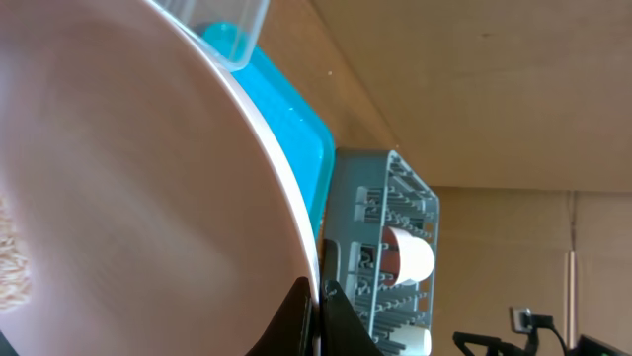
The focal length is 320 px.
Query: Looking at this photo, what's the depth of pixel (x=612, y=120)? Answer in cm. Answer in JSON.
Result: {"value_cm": 63.9}
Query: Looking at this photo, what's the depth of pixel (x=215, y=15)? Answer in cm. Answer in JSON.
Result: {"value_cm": 34.7}
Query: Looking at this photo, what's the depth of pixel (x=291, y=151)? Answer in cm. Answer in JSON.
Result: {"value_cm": 47.1}
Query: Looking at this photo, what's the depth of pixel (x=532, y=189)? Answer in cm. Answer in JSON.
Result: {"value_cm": 104.5}
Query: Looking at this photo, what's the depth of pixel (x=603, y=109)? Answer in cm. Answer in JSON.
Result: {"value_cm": 61.2}
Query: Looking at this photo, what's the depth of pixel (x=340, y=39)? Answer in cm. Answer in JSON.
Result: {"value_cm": 57.6}
